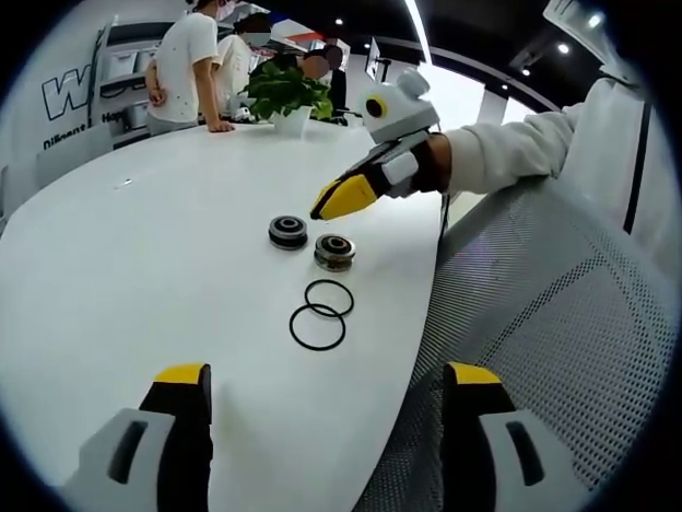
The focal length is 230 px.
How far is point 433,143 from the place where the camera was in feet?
0.706

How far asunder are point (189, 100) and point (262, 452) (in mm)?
1261

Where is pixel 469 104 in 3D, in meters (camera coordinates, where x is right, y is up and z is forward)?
(2.915, 3.441, 3.783)

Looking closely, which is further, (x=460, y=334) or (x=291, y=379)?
(x=460, y=334)

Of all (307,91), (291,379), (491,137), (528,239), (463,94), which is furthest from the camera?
(463,94)

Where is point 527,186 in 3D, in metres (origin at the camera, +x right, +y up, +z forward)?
(0.253, 0.096, 0.227)

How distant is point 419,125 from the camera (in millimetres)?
194

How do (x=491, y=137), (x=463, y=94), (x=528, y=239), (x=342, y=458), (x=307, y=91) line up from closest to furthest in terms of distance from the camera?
(x=342, y=458) < (x=528, y=239) < (x=491, y=137) < (x=307, y=91) < (x=463, y=94)

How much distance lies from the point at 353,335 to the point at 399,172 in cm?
14.3

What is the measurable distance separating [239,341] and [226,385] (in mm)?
36

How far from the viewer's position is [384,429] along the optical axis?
11.7 centimetres

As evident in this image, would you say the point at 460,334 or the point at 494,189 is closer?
the point at 460,334

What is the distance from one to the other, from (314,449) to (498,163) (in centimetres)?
34.2

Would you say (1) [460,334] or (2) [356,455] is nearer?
(2) [356,455]

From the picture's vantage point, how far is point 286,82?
62.5 centimetres

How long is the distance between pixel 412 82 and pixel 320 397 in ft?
0.953

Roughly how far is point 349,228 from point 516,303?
220mm

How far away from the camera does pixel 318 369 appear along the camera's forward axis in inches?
5.74

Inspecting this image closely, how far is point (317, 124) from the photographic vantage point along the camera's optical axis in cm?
125.9

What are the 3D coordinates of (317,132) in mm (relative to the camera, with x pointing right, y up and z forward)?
(-104, 560, 940)

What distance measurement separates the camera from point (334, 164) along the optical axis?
54.1cm

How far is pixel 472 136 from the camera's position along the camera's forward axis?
22.4 centimetres

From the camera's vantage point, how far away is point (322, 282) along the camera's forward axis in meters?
0.214
